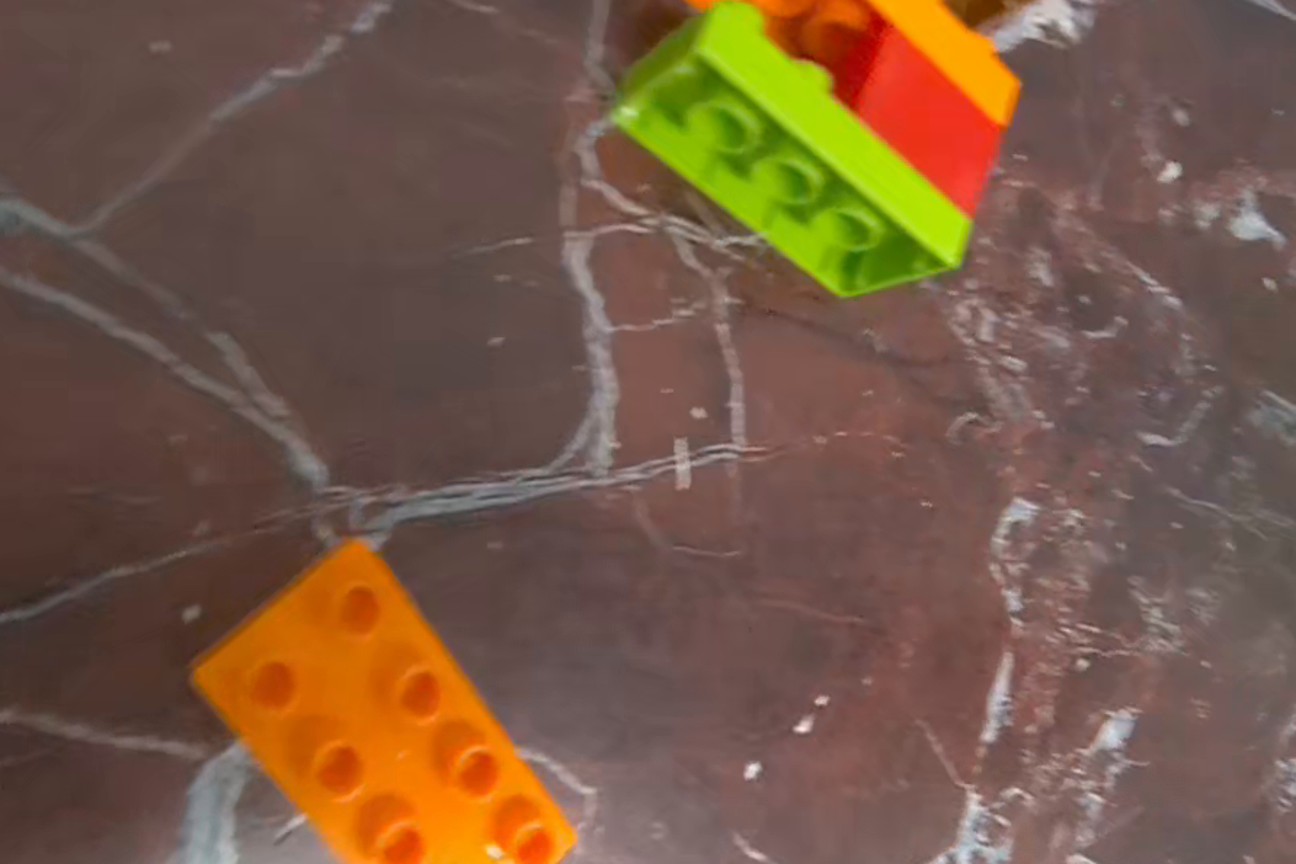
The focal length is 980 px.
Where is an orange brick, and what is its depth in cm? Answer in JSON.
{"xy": [333, 682], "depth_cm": 15.1}
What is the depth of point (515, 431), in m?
0.176
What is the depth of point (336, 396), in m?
0.161
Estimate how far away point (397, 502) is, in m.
0.167
